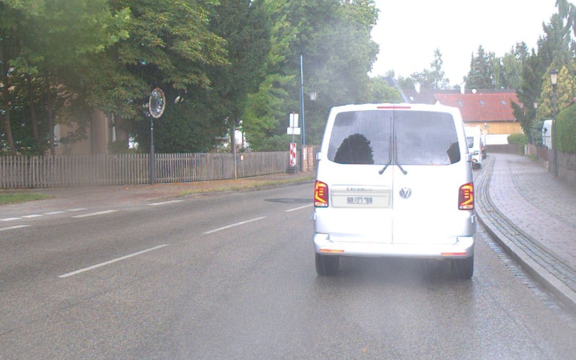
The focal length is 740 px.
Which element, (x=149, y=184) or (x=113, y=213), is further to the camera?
(x=149, y=184)

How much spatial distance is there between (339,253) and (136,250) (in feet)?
13.6

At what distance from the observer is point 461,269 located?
7.75 metres

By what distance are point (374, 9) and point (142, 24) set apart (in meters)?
36.1

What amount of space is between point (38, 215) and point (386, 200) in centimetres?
1063

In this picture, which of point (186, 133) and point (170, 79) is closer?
point (170, 79)

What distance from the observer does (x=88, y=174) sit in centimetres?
2435

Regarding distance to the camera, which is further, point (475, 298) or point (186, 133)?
point (186, 133)

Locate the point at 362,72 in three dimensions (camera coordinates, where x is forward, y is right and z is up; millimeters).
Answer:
(51609, 5231, 7226)

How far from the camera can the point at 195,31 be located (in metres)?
23.6

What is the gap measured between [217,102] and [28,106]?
644cm

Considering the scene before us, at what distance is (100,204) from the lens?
18.8 metres

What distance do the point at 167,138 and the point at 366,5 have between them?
3304cm

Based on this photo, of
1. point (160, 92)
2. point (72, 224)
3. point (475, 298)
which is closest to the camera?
point (475, 298)

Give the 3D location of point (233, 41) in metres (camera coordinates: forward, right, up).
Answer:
(26.50, -1.97, 4.74)

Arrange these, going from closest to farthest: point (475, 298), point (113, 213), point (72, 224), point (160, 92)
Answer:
point (475, 298), point (72, 224), point (113, 213), point (160, 92)

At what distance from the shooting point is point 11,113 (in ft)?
81.5

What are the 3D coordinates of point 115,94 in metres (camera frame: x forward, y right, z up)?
(22.17, -5.10, 2.41)

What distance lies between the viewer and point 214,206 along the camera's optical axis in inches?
710

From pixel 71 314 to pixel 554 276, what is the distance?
4.99 m

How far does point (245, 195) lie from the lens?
22321 millimetres

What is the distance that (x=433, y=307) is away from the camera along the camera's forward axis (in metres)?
7.69

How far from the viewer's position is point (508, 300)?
7476mm
